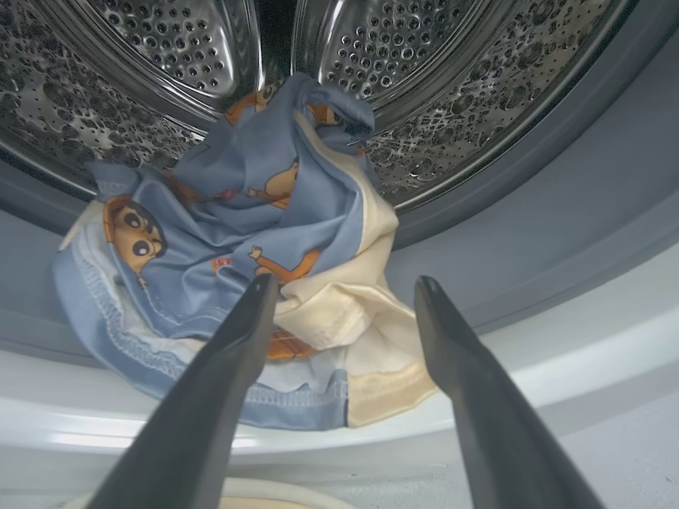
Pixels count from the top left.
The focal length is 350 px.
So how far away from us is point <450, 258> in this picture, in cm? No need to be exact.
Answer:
Maybe 18cm.
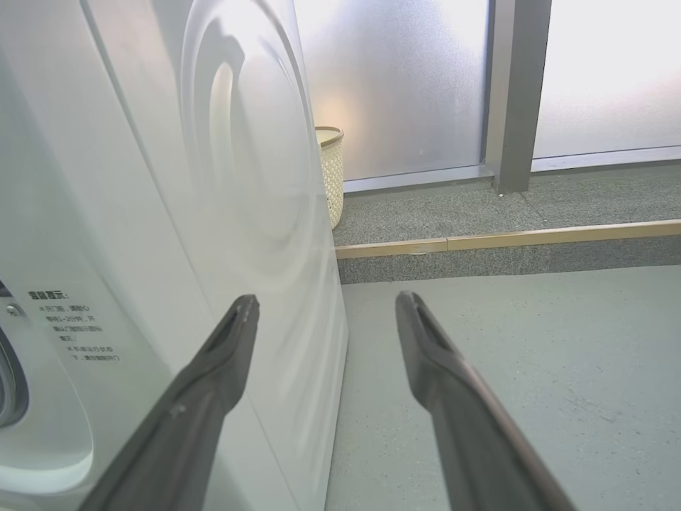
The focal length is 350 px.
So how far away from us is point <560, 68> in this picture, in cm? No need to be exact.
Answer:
Maybe 98cm.
